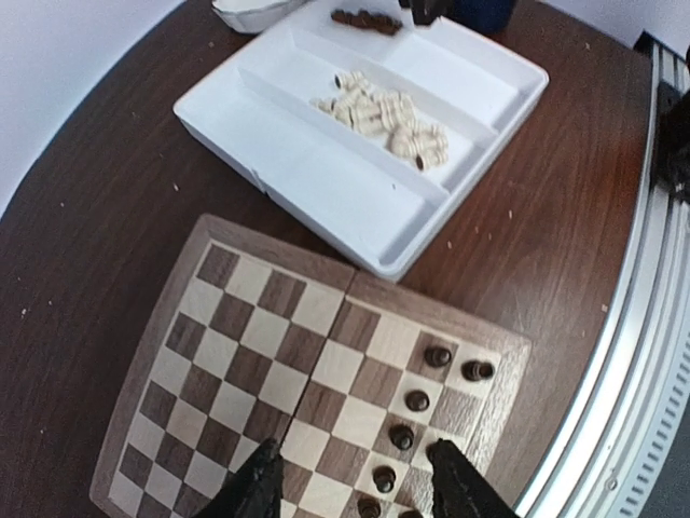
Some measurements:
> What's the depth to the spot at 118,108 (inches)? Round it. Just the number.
15
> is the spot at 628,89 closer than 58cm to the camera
Yes.
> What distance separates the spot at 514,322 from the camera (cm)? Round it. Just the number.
27
